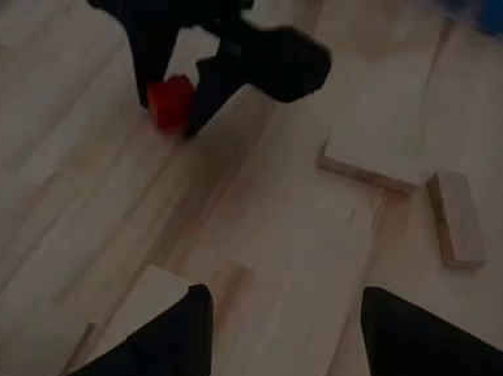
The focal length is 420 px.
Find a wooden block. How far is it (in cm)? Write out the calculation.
Location: (450, 190)
Edge pixels: (436, 223), (476, 215)
Size in pixels = √((476 − 436)² + (223 − 215)²) = 41 px
True size ≈ 2.9 cm
Distance = focal length × true size / size in pixels = 420 × 2.9 / 41 = 29.7 cm
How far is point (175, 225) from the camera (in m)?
0.295
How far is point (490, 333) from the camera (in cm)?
28.4
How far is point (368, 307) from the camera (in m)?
0.104
